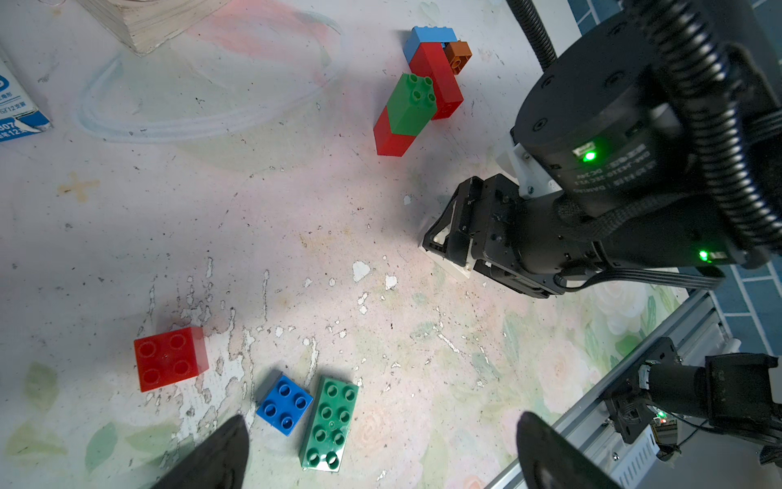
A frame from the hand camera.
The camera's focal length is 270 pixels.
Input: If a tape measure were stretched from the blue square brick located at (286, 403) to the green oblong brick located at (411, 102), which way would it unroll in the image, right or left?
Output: right
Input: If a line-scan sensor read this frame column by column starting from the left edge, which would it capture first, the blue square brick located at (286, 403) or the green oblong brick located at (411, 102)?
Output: the blue square brick
